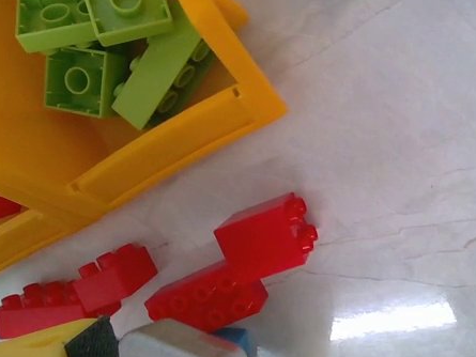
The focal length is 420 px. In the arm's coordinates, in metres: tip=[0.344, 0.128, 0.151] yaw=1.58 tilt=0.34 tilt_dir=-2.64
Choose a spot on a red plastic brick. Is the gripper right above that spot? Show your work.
Red plastic brick: at (209, 301)
Spot straight below the gripper: (345, 204)
Error right in the picture ≈ -0.073 m
Error up in the picture ≈ -0.053 m
Picture right, in the arm's axes = (cos(yaw), sin(yaw)) = (cos(1.58), sin(1.58)) = (-0.009, 1.000)
Picture up, in the arm's axes = (-sin(yaw), cos(yaw)) = (-1.000, -0.009)
Move = error right × picture right + error up × picture up = -0.073 × (-0.009, 1.000) + (-0.053) × (-1.000, -0.009) = (0.054, -0.073) m
Target = tip + move = (0.344, 0.128) + (0.054, -0.073) = (0.398, 0.055) m
Length of the move = √(0.054² + (-0.073)²) = 0.091 m
Lined up (within 0.02 m)? 0.091 ≥ 0.02, so no
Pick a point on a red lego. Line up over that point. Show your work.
Red lego: at (267, 238)
Spot straight below the gripper: (345, 204)
Error right in the picture ≈ -0.036 m
Error up in the picture ≈ -0.012 m
Picture right, in the arm's axes = (cos(yaw), sin(yaw)) = (cos(1.58), sin(1.58)) = (-0.009, 1.000)
Picture up, in the arm's axes = (-sin(yaw), cos(yaw)) = (-1.000, -0.009)
Move = error right × picture right + error up × picture up = -0.036 × (-0.009, 1.000) + (-0.012) × (-1.000, -0.009) = (0.012, -0.036) m
Target = tip + move = (0.344, 0.128) + (0.012, -0.036) = (0.356, 0.092) m
Length of the move = √(0.012² + (-0.036)²) = 0.038 m
Lined up before the move (within 0.02 m)? 0.038 ≥ 0.02, so no
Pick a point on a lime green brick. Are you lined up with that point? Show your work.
Lime green brick: at (82, 77)
Spot straight below the gripper: (345, 204)
Error right in the picture ≈ -0.127 m
Error up in the picture ≈ 0.069 m
Picture right, in the arm's axes = (cos(yaw), sin(yaw)) = (cos(1.58), sin(1.58)) = (-0.009, 1.000)
Picture up, in the arm's axes = (-sin(yaw), cos(yaw)) = (-1.000, -0.009)
Move = error right × picture right + error up × picture up = -0.127 × (-0.009, 1.000) + 0.069 × (-1.000, -0.009) = (-0.068, -0.128) m
Target = tip + move = (0.344, 0.128) + (-0.068, -0.128) = (0.276, 0.000) m
Length of the move = √((-0.068)² + (-0.128)²) = 0.145 m
Lined up (within 0.02 m)? 0.145 ≥ 0.02, so no
